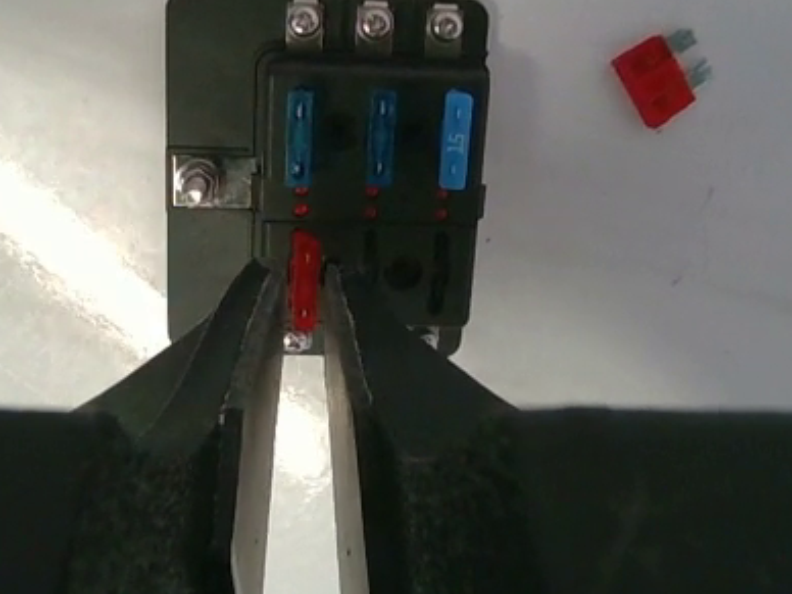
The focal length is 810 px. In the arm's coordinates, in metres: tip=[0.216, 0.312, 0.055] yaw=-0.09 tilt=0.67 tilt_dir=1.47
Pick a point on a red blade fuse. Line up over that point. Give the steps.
Red blade fuse: at (660, 84)
Going straight down, the gripper lands at: (290, 249)
Error right in the picture ≈ 0.083 m
Error up in the picture ≈ 0.033 m
Picture right, in the arm's axes = (cos(yaw), sin(yaw)) = (cos(-0.09), sin(-0.09)) = (0.996, -0.090)
Picture up, in the arm's axes = (-sin(yaw), cos(yaw)) = (0.090, 0.996)
Move = error right × picture right + error up × picture up = 0.083 × (0.996, -0.090) + 0.033 × (0.090, 0.996) = (0.086, 0.025) m
Target = tip + move = (0.216, 0.312) + (0.086, 0.025) = (0.302, 0.337) m
Length of the move = √(0.086² + 0.025²) = 0.090 m
Already lined up (within 0.02 m)? 0.090 ≥ 0.02, so no
